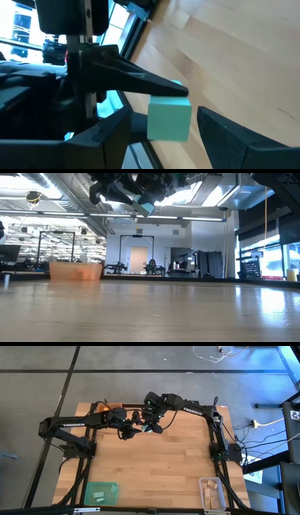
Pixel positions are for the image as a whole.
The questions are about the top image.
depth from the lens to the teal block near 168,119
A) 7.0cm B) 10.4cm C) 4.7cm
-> B) 10.4cm
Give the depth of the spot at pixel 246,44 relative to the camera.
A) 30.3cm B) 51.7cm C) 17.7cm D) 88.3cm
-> A) 30.3cm
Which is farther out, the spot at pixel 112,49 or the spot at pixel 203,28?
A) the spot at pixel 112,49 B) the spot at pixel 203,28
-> B) the spot at pixel 203,28
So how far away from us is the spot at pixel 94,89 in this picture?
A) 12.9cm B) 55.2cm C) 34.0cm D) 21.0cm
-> A) 12.9cm
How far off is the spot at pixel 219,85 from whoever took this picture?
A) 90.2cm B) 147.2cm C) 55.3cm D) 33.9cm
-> D) 33.9cm
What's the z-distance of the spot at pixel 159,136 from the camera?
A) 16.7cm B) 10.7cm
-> B) 10.7cm
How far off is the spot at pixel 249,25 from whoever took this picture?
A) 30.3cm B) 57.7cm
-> A) 30.3cm
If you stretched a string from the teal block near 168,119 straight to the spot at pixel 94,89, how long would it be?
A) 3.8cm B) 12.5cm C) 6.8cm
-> C) 6.8cm
